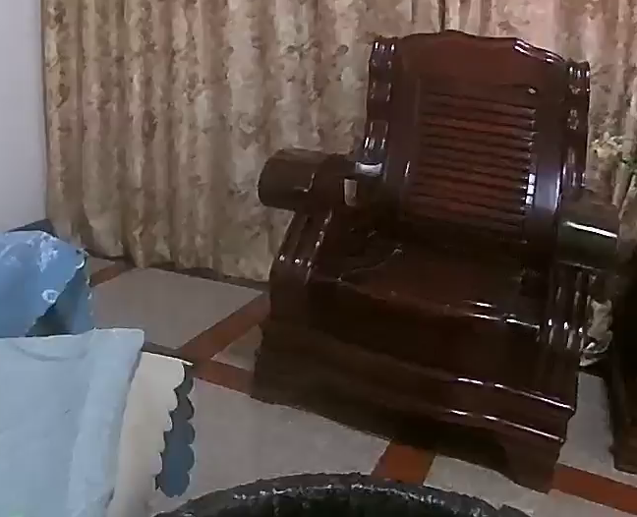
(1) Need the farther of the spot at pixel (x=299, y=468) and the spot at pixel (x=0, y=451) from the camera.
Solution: The spot at pixel (x=299, y=468) is deeper.
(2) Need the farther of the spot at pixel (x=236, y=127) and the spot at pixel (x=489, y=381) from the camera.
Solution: The spot at pixel (x=236, y=127) is deeper.
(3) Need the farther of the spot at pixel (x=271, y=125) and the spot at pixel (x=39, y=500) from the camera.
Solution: The spot at pixel (x=271, y=125) is deeper.
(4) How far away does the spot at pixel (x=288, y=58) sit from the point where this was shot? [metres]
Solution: The camera is 2.19m from the spot at pixel (x=288, y=58).
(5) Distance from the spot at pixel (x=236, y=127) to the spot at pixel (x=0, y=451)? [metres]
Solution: Roughly 1.99m.
